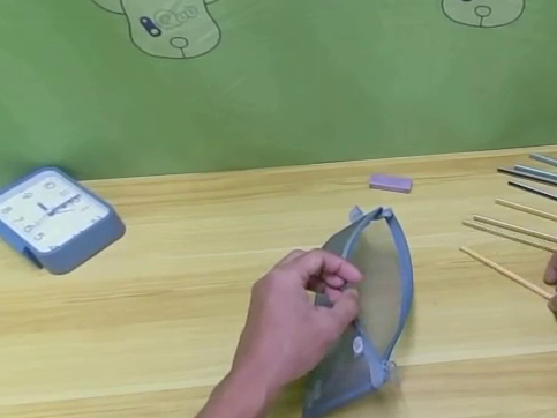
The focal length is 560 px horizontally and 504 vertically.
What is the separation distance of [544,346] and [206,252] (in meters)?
0.399

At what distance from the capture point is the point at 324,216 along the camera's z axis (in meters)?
0.707

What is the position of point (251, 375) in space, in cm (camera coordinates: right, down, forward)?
(-1.7, 13.2, 41.7)

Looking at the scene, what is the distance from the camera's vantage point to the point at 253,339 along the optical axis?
435 millimetres

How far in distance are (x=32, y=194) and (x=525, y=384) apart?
2.031 ft

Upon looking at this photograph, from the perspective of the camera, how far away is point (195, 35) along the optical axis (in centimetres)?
58.4

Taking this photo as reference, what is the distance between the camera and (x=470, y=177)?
0.701 meters

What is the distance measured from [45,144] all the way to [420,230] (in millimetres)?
469

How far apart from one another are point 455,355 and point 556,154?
0.363m

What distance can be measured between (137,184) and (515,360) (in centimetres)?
53.8

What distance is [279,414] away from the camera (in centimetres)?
53.7

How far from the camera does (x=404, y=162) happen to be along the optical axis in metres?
0.741

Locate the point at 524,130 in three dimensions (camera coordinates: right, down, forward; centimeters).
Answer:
(33.4, -11.8, 71.1)

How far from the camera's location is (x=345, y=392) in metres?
0.485

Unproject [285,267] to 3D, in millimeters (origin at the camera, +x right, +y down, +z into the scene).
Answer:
(7, 53, 466)

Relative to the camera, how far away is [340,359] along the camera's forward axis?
50.7 cm

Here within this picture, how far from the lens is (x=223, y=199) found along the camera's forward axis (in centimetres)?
75.1
